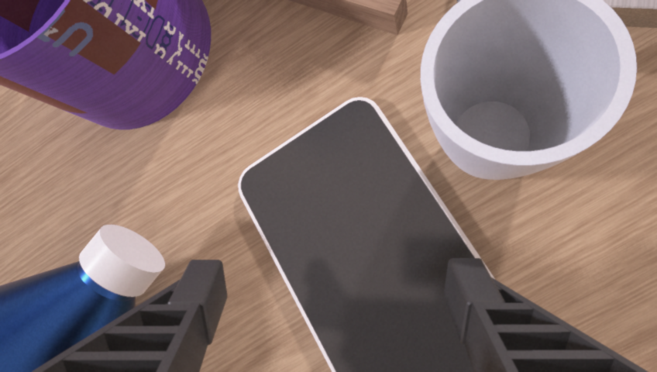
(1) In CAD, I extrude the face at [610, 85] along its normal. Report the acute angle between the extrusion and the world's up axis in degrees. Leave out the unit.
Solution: 88
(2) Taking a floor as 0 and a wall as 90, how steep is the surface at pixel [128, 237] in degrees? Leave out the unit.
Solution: 90
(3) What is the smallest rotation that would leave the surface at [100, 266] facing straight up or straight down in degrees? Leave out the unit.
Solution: 12
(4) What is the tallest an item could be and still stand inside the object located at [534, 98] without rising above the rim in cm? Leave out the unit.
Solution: 6.4
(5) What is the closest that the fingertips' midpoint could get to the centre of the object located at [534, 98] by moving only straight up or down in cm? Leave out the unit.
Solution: 7.8
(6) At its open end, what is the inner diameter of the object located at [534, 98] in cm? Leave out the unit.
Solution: 4.6
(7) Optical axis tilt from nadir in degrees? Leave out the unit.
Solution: 17
